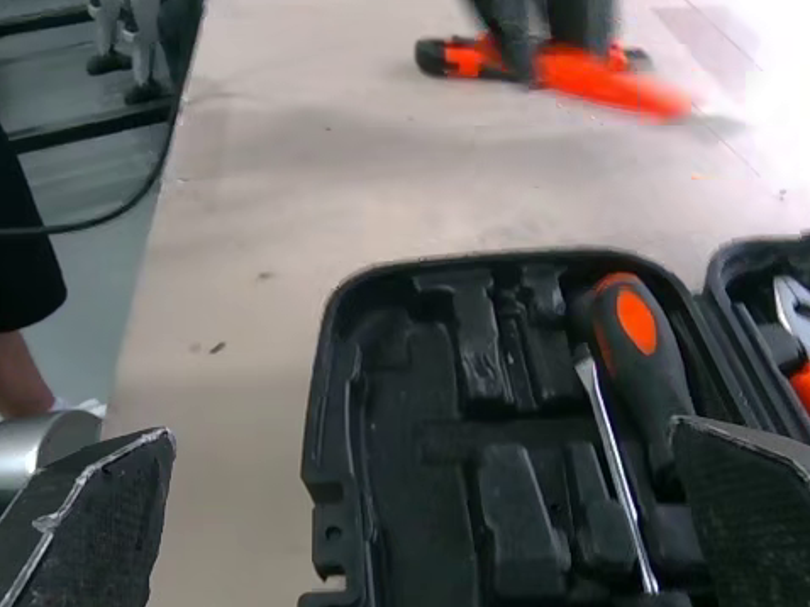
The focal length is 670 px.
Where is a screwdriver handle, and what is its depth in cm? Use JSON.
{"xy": [631, 328], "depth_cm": 23.5}
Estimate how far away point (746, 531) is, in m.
0.08
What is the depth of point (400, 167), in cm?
36.6
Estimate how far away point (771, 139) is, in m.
0.35
